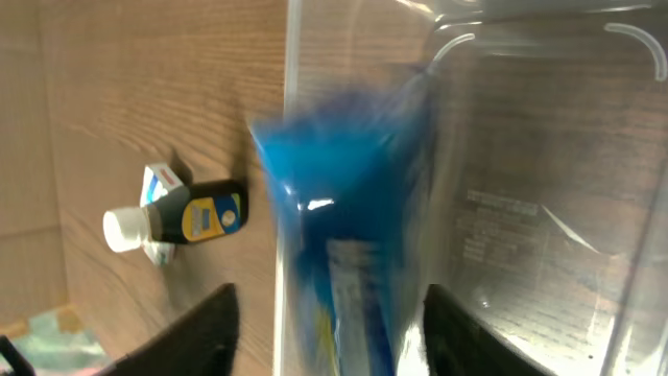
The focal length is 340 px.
[request] How long is a straight line from the fingertips to the container seen at (546, 235), in inches? Format: JSON
[reply] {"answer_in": 5.2}
[request] how much do we shift the wrist sideways to center the fingers on the dark bottle seen at (200, 213)
Measure in inches. Format: JSON Positive means left.
[reply] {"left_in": 4.3}
[request] Would the hand remain short of the dark bottle seen at (200, 213) following a 4 inches forward move along its axis? Format: JSON
[reply] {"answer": true}
